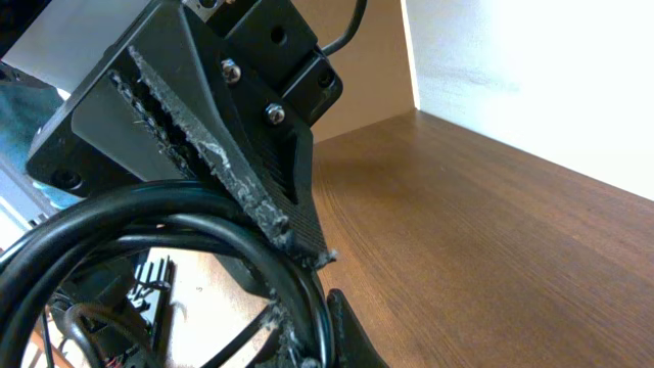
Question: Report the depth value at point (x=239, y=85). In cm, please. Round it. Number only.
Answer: 11

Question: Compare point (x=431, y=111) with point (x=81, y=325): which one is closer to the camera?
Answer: point (x=81, y=325)

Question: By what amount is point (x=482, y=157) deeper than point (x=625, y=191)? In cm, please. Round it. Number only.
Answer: 19

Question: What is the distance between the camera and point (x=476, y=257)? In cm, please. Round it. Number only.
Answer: 47

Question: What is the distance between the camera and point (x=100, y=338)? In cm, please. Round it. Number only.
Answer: 41

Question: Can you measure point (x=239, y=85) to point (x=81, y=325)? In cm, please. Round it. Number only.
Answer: 42

